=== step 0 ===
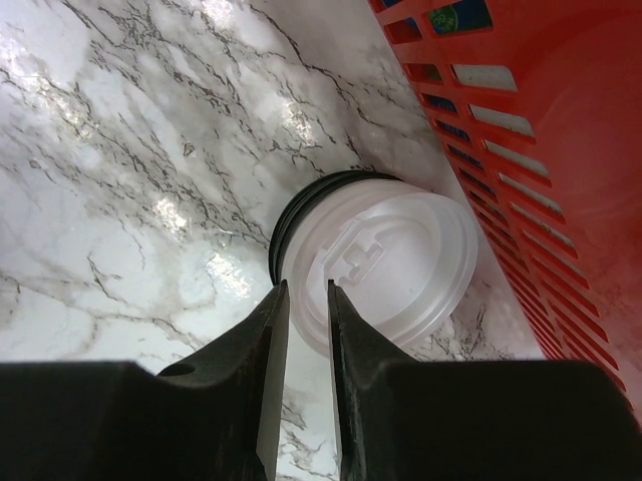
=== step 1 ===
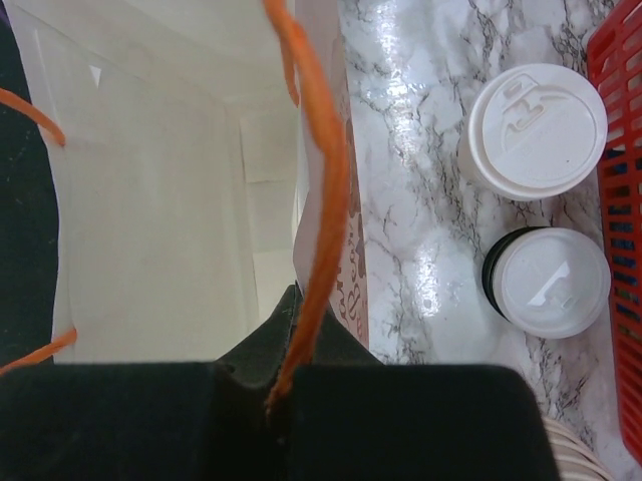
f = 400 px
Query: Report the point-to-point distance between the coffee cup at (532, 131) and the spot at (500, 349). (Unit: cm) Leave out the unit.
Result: 21.9
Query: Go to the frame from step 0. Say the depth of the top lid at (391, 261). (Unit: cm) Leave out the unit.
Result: 19.0
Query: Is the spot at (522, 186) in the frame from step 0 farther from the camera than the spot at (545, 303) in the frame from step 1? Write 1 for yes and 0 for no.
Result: 0
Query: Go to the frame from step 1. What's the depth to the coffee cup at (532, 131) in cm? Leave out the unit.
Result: 25.8
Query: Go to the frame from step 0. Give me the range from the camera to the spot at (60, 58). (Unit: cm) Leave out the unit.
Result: 16.9
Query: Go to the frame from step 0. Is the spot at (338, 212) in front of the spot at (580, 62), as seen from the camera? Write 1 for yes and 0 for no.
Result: 0
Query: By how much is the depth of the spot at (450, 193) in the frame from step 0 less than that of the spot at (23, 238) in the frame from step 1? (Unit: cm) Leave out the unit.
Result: 20.4
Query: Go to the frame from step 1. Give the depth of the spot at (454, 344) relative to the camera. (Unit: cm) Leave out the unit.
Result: 38.7
